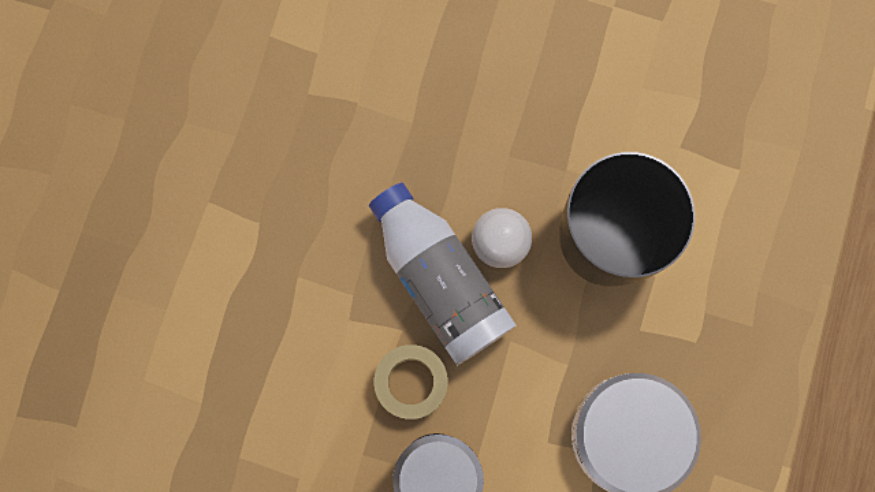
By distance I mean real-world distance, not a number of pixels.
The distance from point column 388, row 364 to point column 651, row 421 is 18.4 cm.
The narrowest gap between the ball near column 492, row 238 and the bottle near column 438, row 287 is 0.6 cm.
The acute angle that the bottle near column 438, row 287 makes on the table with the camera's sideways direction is 57 degrees.
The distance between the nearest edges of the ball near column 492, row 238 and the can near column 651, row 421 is 10.2 cm.
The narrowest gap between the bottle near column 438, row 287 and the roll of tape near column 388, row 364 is 0.8 cm.
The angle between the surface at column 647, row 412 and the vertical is 90 degrees.
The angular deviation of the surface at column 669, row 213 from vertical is 4 degrees.
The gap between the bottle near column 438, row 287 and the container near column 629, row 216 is 5.7 cm.
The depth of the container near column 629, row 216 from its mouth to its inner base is 8.1 cm.
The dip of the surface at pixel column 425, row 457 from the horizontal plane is 0 degrees.
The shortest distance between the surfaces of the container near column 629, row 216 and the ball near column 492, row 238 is 2.0 cm.
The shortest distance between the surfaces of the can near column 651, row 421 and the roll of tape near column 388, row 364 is 9.2 cm.
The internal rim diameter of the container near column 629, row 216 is 8.1 cm.
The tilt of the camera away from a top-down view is 10 degrees.
